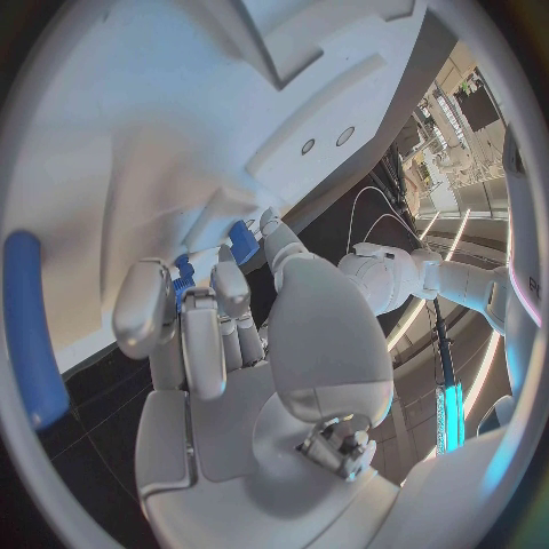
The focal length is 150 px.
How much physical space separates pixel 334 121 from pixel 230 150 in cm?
7.5

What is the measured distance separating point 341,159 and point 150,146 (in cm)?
19.8

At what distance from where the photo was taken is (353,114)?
0.085 m

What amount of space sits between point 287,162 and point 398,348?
3.903 metres

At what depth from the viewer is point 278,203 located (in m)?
0.166

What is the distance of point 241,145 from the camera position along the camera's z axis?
0.071 metres

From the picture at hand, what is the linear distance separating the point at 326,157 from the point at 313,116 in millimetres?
68

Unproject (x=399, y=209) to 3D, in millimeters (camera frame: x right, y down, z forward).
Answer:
(568, -225, 507)

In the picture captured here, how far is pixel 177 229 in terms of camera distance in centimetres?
8.9

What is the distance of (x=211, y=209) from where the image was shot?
9.4 cm

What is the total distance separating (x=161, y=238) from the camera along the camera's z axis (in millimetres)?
83

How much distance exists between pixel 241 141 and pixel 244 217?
0.217 ft

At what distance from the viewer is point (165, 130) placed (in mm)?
38

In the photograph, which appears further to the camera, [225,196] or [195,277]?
[195,277]

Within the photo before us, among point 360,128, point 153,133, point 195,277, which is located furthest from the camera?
point 195,277

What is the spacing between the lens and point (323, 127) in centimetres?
8.3

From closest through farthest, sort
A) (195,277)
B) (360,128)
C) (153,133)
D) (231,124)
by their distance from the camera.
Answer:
(153,133), (231,124), (360,128), (195,277)

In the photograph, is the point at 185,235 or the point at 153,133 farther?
the point at 185,235

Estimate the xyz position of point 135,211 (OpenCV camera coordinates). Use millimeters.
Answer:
(-61, -23, 52)

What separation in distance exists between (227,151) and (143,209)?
0.155 feet

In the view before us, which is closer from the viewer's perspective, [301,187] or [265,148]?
[265,148]

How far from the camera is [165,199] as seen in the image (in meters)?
0.063

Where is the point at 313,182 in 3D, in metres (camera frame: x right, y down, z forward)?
(0.056, -0.092, 0.174)
